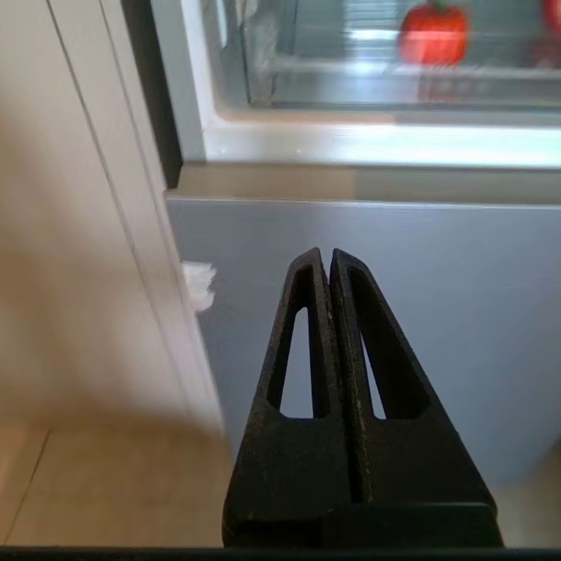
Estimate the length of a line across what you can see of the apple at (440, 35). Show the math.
Physical size: about 7.2 cm
Edges: (401, 30), (467, 39)
Size in pixels = sqrt((467 - 401)^2 + (39 - 30)^2) = 67 px
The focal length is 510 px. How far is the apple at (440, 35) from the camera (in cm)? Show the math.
Distance from the camera = focal length * physical size / size in pixels = 510 * 7.2 / 67 = 54.8 cm
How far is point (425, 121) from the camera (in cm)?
53.7
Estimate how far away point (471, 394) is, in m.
0.790
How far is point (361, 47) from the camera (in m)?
0.557
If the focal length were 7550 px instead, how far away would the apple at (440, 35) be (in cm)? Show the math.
Distance from the camera = focal length * physical size / size in pixels = 7550 * 7.2 / 67 = 811.3 cm
